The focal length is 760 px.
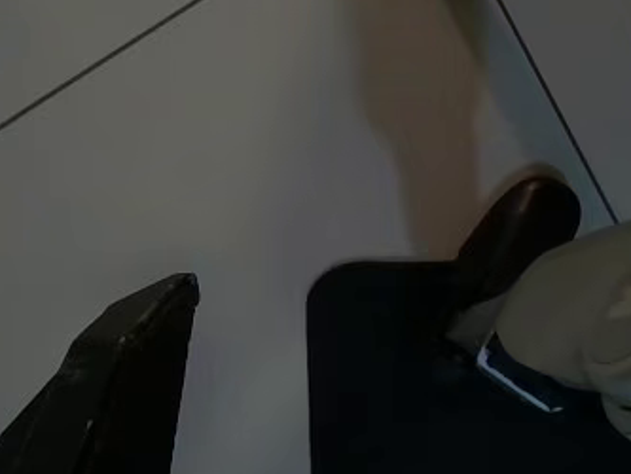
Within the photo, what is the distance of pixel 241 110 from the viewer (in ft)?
2.014

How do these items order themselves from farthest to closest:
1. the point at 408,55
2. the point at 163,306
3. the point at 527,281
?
1. the point at 408,55
2. the point at 527,281
3. the point at 163,306

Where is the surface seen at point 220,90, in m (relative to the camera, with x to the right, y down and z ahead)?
(-0.075, -0.118, 0.611)

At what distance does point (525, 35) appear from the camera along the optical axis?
59.1 cm

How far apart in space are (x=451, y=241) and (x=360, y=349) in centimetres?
11.9

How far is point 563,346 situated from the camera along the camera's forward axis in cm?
32.6

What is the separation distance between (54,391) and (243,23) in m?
0.549

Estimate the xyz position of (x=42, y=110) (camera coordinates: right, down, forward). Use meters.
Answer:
(-0.219, -0.102, 0.622)

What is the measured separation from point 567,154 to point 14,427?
0.588 meters

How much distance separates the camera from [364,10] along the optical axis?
1.943 ft

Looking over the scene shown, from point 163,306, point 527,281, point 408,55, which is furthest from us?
point 408,55

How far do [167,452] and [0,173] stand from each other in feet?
1.933

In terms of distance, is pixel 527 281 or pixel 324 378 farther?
pixel 324 378

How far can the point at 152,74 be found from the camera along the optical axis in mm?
612

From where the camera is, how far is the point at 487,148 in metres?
0.613

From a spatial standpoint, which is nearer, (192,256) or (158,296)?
(158,296)

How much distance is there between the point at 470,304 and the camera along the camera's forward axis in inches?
23.96

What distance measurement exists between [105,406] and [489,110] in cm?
56.4

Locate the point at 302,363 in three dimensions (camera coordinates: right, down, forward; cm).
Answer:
(-1.1, 10.8, 65.7)

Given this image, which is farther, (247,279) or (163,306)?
(247,279)

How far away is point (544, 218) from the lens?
1.982 ft

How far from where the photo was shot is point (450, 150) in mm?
615
